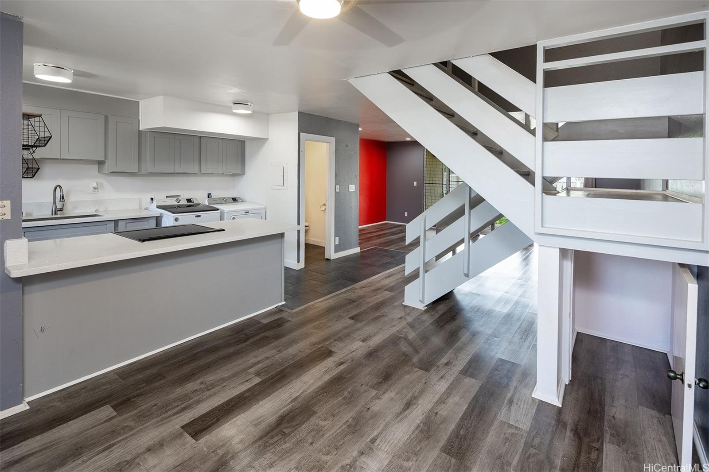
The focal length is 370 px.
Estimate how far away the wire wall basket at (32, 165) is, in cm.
415.6
